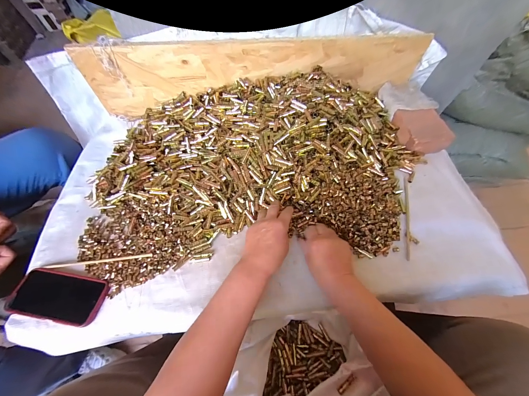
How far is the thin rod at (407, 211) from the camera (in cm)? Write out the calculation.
Edges: (405, 172), (408, 260)
True span ≈ 20.0 cm
Apparent span = √((408 − 405)² + (260 − 172)²) = 88 px
Focal length ≈ 220 px
Depth = focal length × true span / apparent span = 220 × 20.0 / 88 = 50.0 cm
